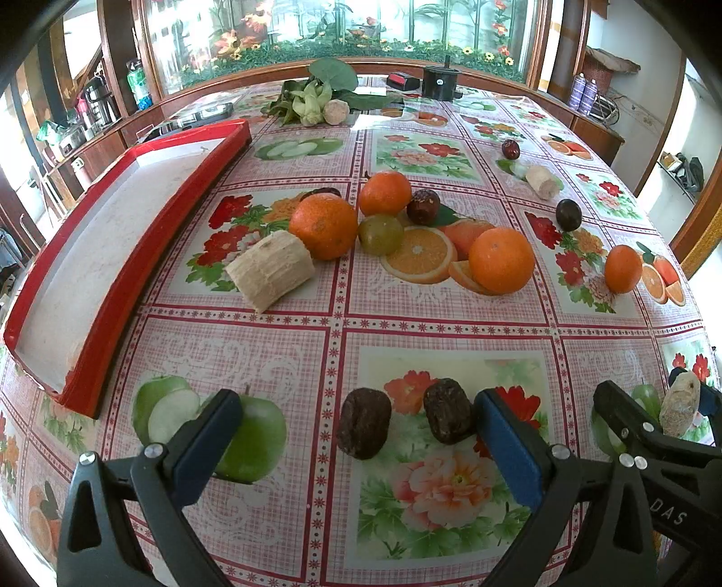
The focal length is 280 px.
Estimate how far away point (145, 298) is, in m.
0.141
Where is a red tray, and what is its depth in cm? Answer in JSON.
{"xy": [148, 267], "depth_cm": 13.8}
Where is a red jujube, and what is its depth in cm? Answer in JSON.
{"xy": [423, 206], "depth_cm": 15.8}
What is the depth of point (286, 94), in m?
0.271
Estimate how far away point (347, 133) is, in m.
0.248
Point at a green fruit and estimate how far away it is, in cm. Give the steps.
Pixel: (381, 233)
Edge pixels: (358, 235), (403, 235)
Apparent size = 403 − 358 = 45 px
Real size ≈ 2.5 cm
Depth = focal length × real size / apparent size = 280 × 2.5 / 45 = 15.6 cm
